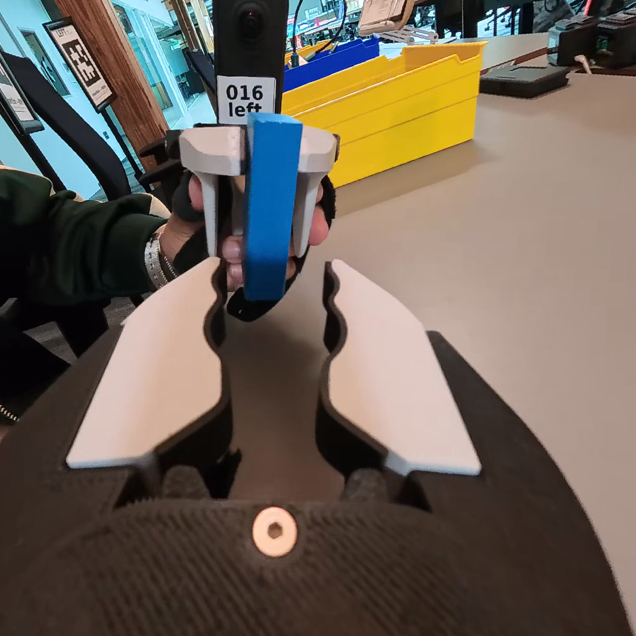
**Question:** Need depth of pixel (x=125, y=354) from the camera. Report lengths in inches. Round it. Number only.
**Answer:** 3

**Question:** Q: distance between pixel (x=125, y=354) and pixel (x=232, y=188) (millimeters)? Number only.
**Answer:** 117

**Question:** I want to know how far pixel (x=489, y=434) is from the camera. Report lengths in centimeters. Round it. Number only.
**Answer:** 8

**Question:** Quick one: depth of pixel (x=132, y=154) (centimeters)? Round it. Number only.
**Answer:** 156

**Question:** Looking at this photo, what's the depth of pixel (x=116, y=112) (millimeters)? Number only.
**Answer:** 1476

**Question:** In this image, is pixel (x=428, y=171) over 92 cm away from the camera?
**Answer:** No.

